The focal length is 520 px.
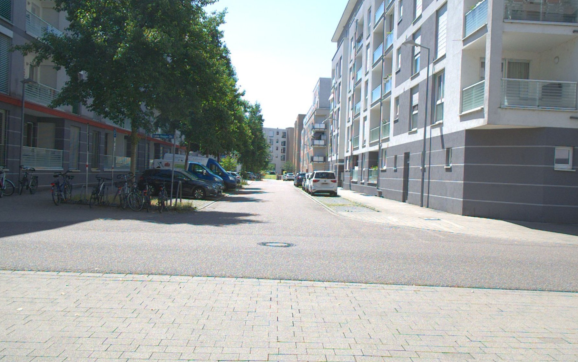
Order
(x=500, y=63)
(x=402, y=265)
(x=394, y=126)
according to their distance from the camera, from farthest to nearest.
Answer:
(x=394, y=126) > (x=500, y=63) > (x=402, y=265)

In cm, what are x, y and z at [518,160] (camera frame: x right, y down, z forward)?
(812, -70, 1831)

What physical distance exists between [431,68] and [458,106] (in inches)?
172

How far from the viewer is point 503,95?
17753 mm

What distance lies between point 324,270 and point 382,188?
27.3m

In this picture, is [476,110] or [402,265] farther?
[476,110]

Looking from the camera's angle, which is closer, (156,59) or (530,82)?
(156,59)

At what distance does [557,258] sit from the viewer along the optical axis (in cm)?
988

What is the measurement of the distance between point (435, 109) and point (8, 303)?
21.2 metres

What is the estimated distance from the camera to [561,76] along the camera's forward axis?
744 inches

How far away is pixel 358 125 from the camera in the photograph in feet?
158

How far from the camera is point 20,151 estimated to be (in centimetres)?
2226

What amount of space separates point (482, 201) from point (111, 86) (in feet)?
48.0

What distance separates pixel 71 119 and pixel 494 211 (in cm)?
2149

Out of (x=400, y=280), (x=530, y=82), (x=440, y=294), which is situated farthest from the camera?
(x=530, y=82)

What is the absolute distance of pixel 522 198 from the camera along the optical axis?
18.2 metres

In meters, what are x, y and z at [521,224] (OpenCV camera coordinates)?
(7.50, 1.34, 16.74)

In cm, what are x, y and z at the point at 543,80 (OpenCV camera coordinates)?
(870, -327, 1770)

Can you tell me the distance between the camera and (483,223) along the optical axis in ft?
55.2

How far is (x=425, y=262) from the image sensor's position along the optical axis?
29.3ft

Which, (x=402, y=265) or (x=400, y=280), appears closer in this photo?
(x=400, y=280)

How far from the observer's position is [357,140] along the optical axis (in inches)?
1809

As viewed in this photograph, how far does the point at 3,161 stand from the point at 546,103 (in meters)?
21.0
